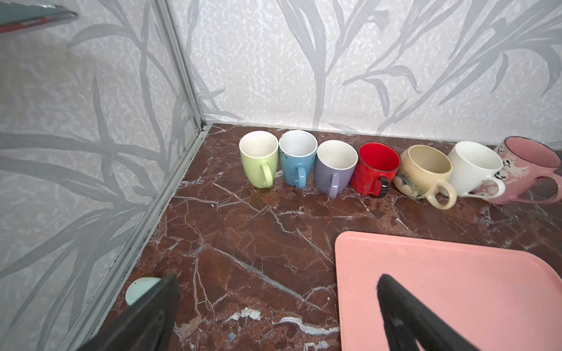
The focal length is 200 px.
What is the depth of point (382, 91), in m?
0.554
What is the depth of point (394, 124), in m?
0.613
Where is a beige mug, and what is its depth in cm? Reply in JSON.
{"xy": [422, 177], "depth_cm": 39.4}
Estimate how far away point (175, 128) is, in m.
0.568
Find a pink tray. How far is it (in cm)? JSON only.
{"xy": [492, 290], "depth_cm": 33.0}
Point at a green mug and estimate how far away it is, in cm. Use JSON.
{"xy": [258, 145], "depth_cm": 45.0}
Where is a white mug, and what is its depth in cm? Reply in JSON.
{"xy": [477, 157], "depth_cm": 42.3}
